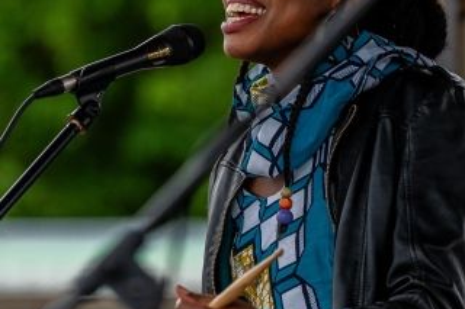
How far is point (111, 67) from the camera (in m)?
6.379
